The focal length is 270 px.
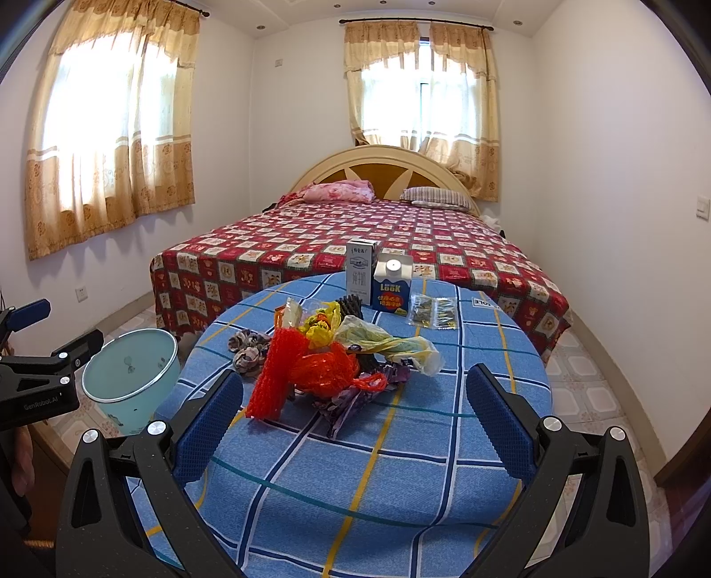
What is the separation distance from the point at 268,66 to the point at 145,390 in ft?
11.33

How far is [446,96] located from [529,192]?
1250mm

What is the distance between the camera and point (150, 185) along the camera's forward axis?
1.50 m

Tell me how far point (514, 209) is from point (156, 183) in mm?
3209

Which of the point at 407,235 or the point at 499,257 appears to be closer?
the point at 499,257

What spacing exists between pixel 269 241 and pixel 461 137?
2213 millimetres

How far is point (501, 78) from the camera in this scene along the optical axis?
179.7 centimetres

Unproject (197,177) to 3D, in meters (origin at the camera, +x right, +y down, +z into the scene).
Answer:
(-1.401, -1.040, 2.068)

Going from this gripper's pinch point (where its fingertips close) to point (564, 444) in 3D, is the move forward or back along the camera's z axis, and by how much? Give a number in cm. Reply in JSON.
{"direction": "back", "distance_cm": 7.9}

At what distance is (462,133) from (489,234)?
150.1cm

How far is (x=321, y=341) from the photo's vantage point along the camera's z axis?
30.6 centimetres

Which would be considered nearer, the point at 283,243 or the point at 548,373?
the point at 283,243

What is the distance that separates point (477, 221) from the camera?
5.977 feet

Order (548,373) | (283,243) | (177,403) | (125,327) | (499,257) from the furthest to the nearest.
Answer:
(125,327) → (548,373) → (283,243) → (499,257) → (177,403)

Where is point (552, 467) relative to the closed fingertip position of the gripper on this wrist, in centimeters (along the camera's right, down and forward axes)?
(4.9, 0.8, -8.5)

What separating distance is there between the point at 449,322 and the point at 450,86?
2.69 meters

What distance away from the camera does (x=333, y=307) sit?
1.229 feet

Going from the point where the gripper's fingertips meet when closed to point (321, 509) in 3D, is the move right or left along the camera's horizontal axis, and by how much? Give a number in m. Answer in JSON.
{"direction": "left", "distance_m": 0.027}

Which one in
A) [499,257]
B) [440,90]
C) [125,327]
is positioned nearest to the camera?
[499,257]

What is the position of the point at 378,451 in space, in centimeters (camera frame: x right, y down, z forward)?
(2.8, 16.4, 24.6)

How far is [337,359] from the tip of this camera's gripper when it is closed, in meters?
0.14

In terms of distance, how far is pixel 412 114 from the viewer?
2246 millimetres

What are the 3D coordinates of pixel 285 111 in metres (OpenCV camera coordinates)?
(-0.722, -1.974, 2.477)

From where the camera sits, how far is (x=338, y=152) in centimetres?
252.7

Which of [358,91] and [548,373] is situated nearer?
[548,373]

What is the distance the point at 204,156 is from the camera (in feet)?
6.80

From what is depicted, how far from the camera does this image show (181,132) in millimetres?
1656
